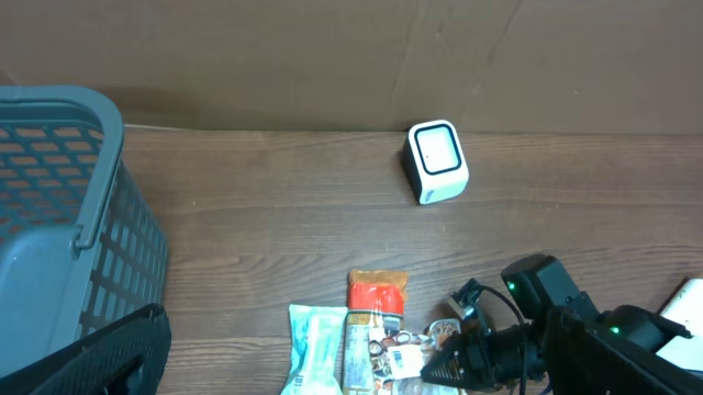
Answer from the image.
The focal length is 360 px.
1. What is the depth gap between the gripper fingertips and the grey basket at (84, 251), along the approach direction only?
6.9 inches
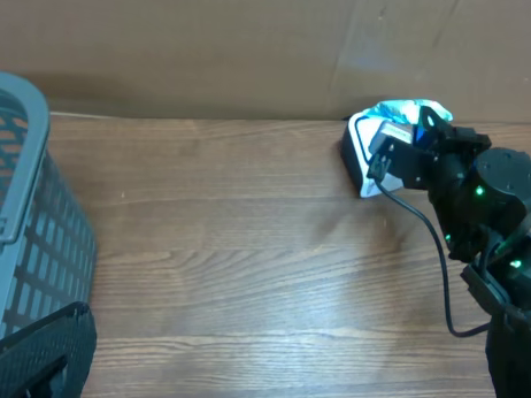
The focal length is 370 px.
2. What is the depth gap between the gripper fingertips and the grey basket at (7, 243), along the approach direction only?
6.9 inches
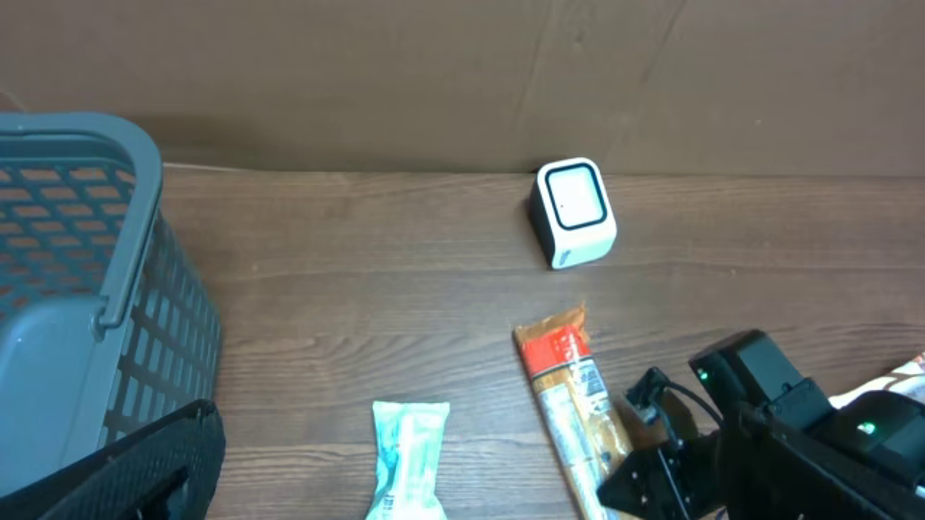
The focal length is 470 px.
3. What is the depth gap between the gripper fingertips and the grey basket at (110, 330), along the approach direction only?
6.9 inches
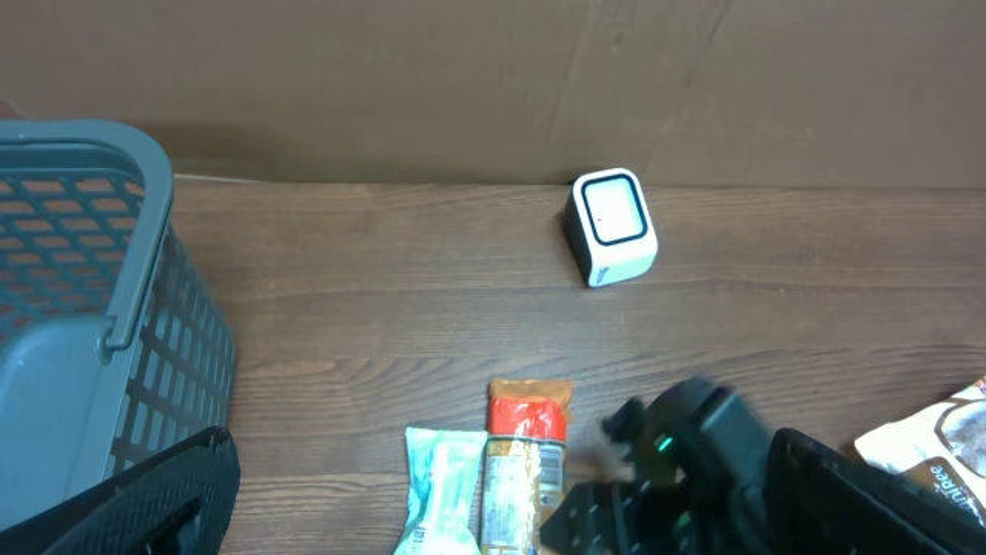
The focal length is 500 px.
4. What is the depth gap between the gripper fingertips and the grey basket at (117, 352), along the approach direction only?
7.0 inches
